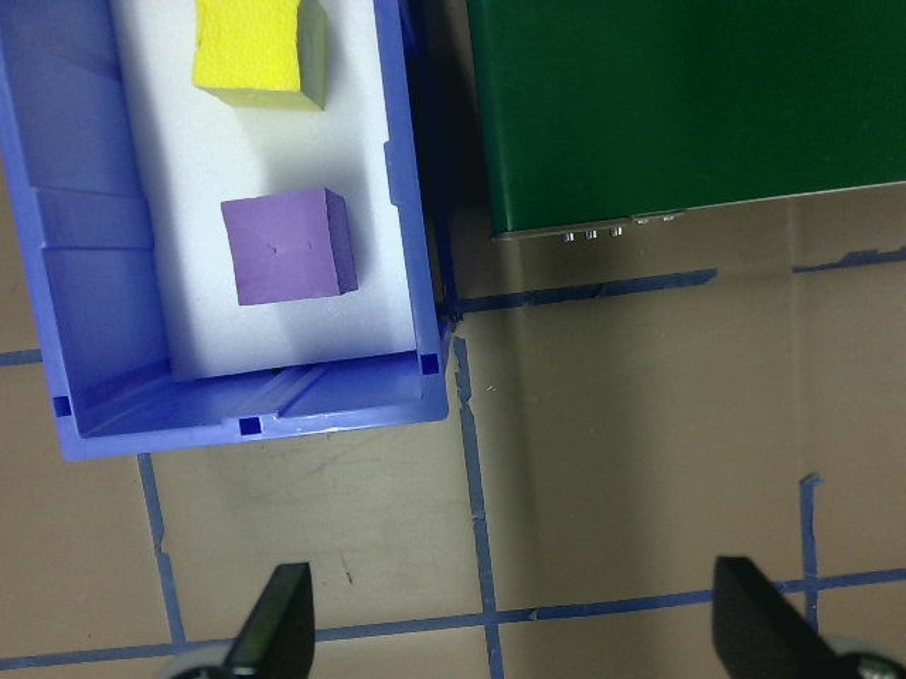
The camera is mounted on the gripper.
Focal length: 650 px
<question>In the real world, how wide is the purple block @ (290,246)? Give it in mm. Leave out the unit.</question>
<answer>69</answer>
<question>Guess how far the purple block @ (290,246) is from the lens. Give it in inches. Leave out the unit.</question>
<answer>14.4</answer>
